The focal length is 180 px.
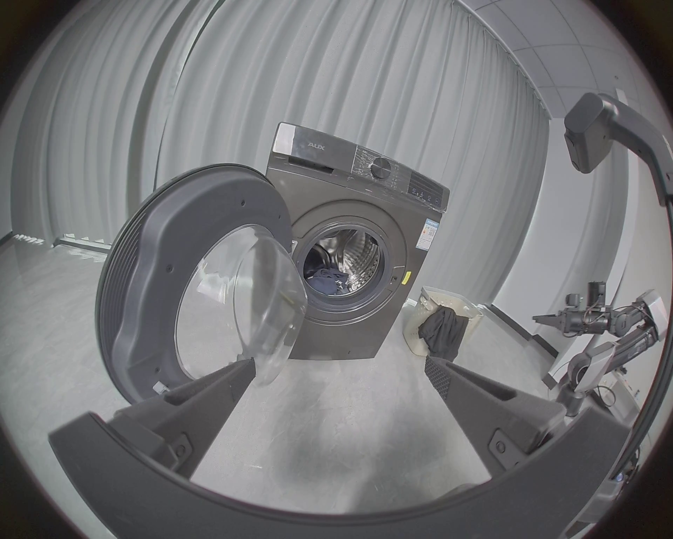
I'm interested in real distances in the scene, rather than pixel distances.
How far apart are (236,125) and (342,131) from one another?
23.18 inches

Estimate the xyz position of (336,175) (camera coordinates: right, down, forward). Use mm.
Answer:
(-1, -252, 460)

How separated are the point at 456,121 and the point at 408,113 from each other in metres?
0.42

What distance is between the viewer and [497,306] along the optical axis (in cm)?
189.1

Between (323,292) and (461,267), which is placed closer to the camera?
(323,292)

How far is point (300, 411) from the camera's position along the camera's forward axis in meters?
0.55

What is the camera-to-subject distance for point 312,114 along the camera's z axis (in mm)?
801

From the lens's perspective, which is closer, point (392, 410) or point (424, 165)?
point (392, 410)

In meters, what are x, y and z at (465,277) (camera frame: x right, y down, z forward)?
(1.330, 0.088, 1.640)

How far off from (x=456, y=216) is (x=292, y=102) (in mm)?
1418

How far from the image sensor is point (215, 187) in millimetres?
167

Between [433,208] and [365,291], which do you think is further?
[365,291]

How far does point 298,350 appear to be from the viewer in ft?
2.35

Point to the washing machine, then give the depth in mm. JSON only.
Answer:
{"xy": [351, 203], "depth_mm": 514}

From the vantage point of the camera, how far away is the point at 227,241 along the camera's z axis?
222mm

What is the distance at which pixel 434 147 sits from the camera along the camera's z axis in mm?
1011

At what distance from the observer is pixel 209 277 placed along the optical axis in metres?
0.20

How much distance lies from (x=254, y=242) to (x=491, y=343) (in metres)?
1.97
